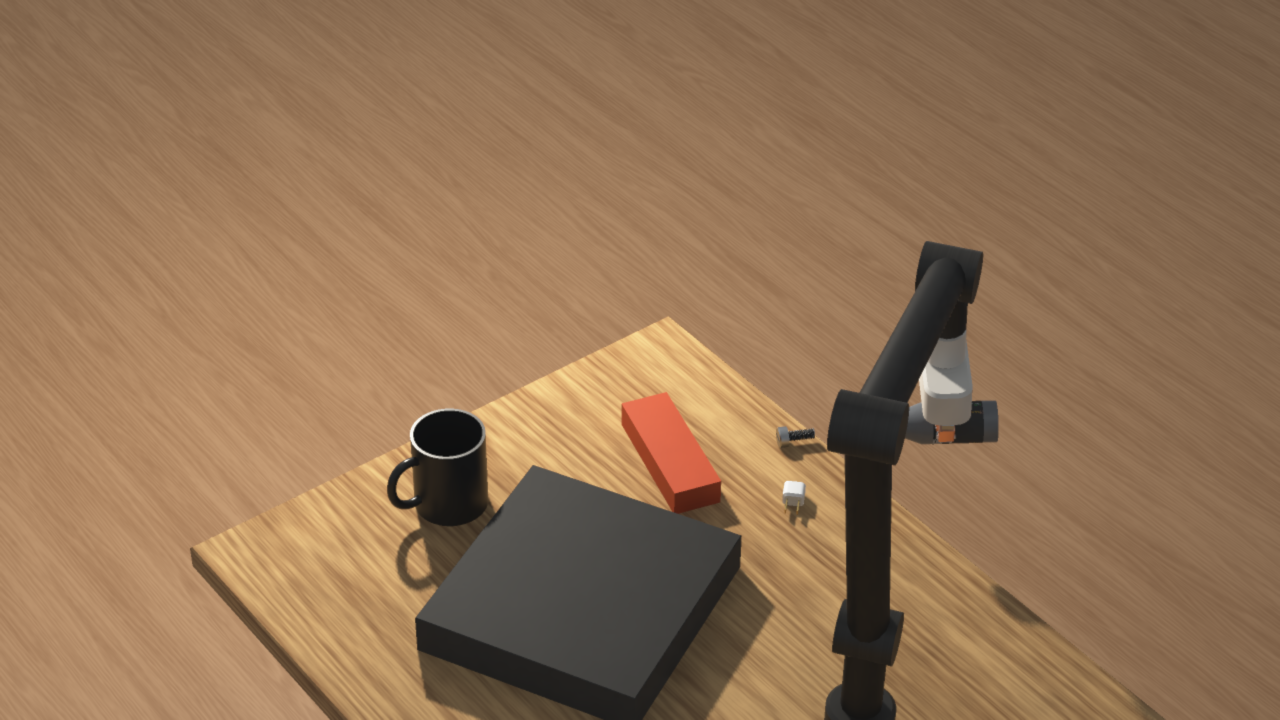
what is distance of the block at pixel column 671, row 453 to the camera
[metres]
2.64 m
Has the box at pixel column 580, row 595 got more than 1 m of space between it and the camera?
yes
How long would a straight line from the surface at column 886, row 714 to the mug at pixel column 445, row 468 be? [metres]
0.53 m
If I drew a straight line from the box at pixel column 580, row 595 to the block at pixel column 671, row 453, how long would it be? [metres]
0.25 m
Please estimate how far the plug at pixel column 793, row 494 lies from the surface at column 900, row 265. [metres]
1.53 m
Which is nearer to the camera, would you say: the mug at pixel column 445, row 468 or the surface at column 900, row 265?
the mug at pixel column 445, row 468
Is the surface at column 752, row 107 or the surface at column 886, row 714 the nearer one?
the surface at column 886, row 714
Distance from camera to the plug at pixel column 793, row 494: does it exceed 5 m?
no
